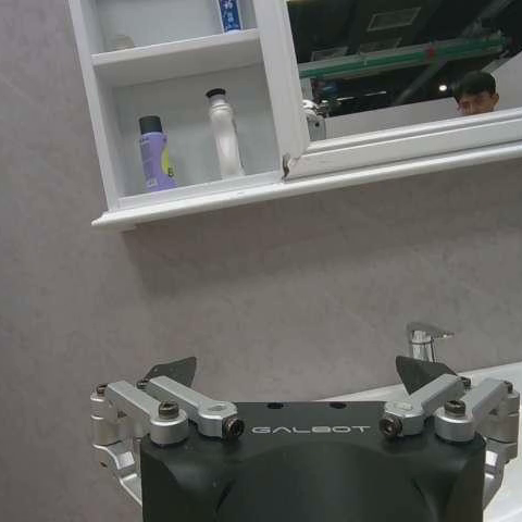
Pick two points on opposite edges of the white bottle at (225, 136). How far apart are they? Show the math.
Physical span ≈ 14.0 cm
Edges: (217, 90), (232, 176)
Span in the image = sqrt((232 - 217)^2 + (176 - 90)^2) = 87 px
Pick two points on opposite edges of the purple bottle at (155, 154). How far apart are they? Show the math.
Physical span ≈ 11.7 cm
Edges: (150, 115), (161, 189)
Span in the image = sqrt((161 - 150)^2 + (189 - 115)^2) = 75 px
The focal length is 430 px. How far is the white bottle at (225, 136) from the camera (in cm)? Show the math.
Depth = focal length * physical span / span in the image = 430 * 14.0 / 87 = 69.2 cm
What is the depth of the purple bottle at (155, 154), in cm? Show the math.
Depth = focal length * physical span / span in the image = 430 * 11.7 / 75 = 67.1 cm
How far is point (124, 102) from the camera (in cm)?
74.0
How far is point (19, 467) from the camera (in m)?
0.773
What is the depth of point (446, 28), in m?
0.676
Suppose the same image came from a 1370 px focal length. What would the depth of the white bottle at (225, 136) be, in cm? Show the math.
Depth = focal length * physical span / span in the image = 1370 * 14.0 / 87 = 220.5 cm
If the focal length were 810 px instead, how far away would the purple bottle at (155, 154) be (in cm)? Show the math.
Depth = focal length * physical span / span in the image = 810 * 11.7 / 75 = 126.4 cm
